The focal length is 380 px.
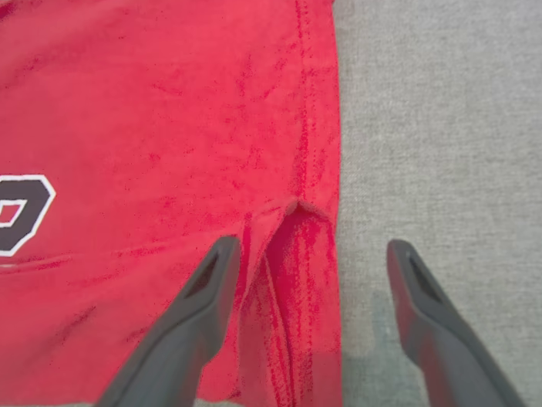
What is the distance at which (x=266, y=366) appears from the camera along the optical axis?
0.150 m

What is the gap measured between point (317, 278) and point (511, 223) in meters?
0.084

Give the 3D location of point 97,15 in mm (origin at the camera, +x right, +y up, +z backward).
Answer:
(-98, 107, -231)

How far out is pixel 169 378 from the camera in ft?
0.224

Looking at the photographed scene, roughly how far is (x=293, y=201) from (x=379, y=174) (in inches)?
1.65

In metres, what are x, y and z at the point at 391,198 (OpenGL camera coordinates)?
(0.052, 0.003, -0.161)

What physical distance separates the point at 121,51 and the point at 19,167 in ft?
0.271

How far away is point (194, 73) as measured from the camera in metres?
0.209

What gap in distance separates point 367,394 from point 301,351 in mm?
30

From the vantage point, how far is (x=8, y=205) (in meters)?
0.206

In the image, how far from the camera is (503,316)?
13.5 centimetres

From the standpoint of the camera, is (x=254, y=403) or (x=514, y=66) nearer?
(x=254, y=403)

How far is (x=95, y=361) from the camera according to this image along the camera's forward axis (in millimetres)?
169

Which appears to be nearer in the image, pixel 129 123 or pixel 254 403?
pixel 254 403

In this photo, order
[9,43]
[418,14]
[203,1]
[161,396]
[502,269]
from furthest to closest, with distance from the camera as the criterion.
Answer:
1. [9,43]
2. [203,1]
3. [418,14]
4. [502,269]
5. [161,396]

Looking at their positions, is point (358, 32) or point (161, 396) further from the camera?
point (358, 32)

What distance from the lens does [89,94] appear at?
0.714 ft

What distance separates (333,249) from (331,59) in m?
0.095

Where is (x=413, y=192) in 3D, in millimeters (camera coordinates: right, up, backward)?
(62, 5, -159)

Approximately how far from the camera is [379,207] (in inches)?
6.31

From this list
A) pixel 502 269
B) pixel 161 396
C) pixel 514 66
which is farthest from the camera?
pixel 514 66

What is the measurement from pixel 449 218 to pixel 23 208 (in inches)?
8.09

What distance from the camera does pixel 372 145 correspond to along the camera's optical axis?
0.170m
